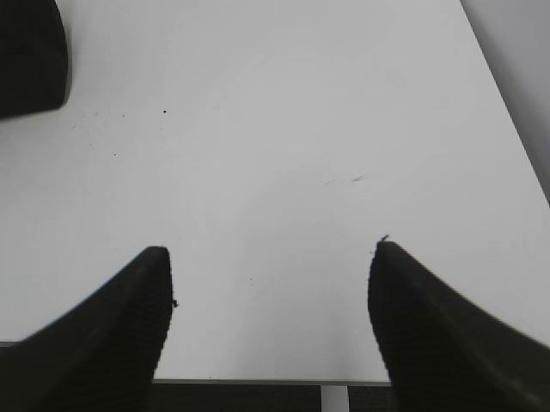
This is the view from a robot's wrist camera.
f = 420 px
sideways offset the bag near (30, 56) vs gripper
Measure in millimetres. left: 229 millimetres
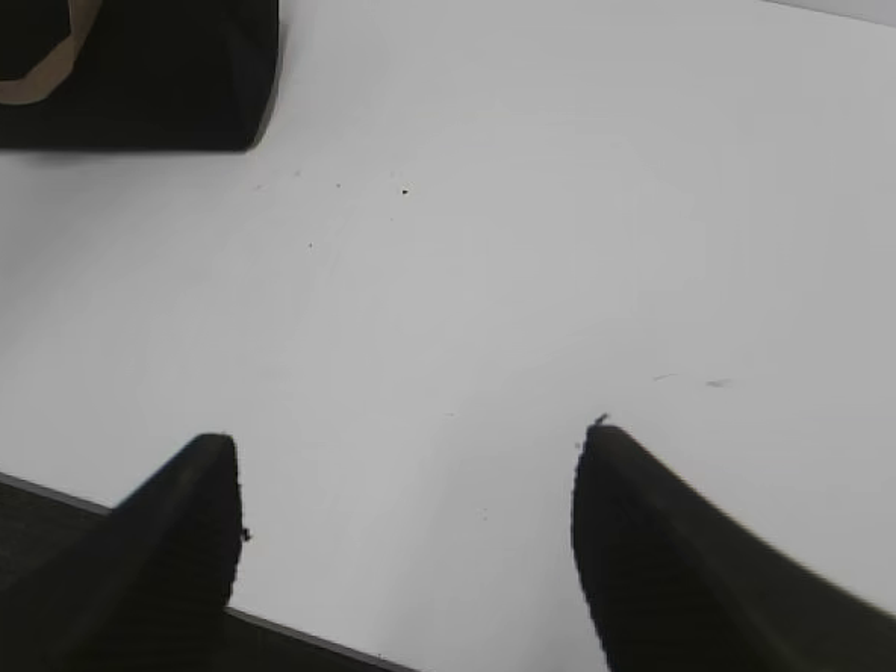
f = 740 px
sideways offset the bag near (105, 77) vs gripper
Measure in millimetres. left: 177 millimetres
